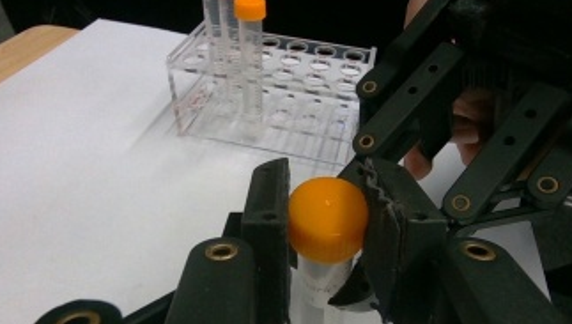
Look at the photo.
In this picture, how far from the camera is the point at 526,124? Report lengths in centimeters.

Estimated at 11.2 centimeters.

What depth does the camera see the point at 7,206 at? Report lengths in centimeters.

Around 27.4 centimeters.

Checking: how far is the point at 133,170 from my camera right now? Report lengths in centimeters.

I'd say 30.7 centimeters.

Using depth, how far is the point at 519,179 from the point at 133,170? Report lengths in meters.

0.272 meters

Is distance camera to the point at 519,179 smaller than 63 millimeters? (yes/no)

no

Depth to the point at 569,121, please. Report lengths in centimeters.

10.4 centimeters from the camera.

